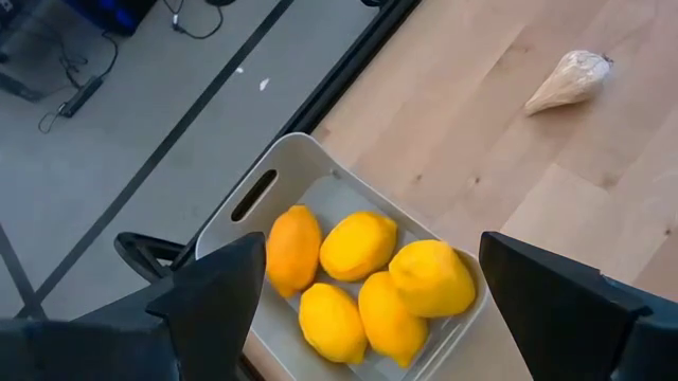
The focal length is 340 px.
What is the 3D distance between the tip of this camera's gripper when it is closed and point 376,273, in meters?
0.161

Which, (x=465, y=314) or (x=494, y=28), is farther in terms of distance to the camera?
(x=494, y=28)

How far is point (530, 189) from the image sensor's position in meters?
0.290

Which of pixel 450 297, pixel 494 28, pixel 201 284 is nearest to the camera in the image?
pixel 201 284

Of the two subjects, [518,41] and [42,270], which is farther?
[42,270]

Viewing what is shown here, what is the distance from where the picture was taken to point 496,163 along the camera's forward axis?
305mm

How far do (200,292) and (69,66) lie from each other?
2.612m

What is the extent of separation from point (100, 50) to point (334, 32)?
1.446 metres

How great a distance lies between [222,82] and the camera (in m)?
1.590

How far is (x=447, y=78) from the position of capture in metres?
0.342

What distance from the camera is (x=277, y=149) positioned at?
28.4 centimetres

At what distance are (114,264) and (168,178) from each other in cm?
43.3

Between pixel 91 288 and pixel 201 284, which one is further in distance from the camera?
pixel 91 288

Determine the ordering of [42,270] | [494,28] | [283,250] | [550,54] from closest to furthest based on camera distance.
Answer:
[283,250]
[550,54]
[494,28]
[42,270]

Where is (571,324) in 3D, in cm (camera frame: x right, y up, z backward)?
(4.7, -2.7, -7.0)

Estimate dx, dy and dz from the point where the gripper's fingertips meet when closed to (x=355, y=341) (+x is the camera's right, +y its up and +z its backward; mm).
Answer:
(0, -92, -148)

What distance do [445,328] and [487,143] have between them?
16.7cm

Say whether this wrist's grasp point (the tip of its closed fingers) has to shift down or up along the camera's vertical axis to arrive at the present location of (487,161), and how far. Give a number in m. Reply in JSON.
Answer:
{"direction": "up", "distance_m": 0.048}

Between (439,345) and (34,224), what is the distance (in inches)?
85.83

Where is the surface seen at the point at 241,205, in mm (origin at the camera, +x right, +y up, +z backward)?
(-88, -10, -299)

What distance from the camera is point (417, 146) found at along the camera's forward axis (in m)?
0.331

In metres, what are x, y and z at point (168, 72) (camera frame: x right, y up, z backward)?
(-0.874, 0.615, -1.724)

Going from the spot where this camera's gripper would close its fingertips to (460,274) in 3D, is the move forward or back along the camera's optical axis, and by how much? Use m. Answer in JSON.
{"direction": "forward", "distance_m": 0.104}

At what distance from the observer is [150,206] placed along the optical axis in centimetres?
150.8

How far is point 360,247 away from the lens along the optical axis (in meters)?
0.272

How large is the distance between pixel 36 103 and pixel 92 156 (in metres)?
0.692

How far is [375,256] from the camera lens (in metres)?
0.273
